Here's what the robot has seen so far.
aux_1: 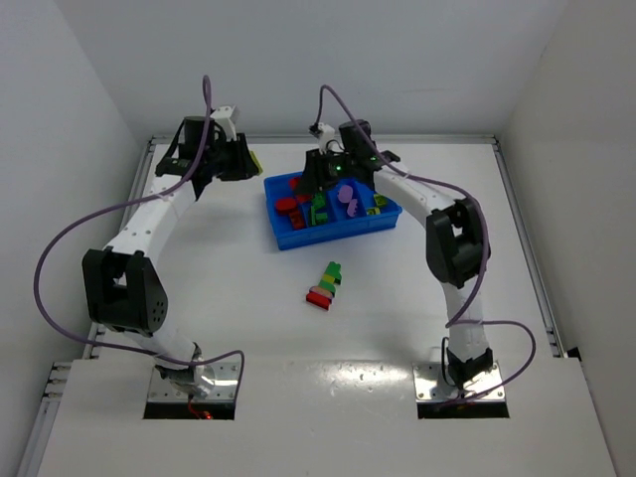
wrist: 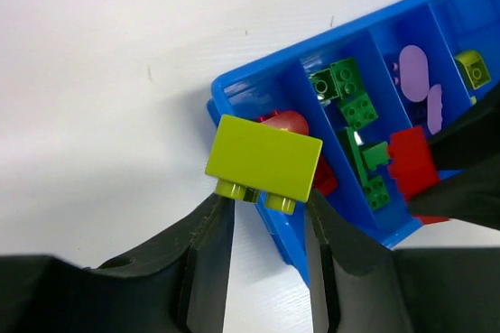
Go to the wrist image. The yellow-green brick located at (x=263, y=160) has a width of 3.1 cm.
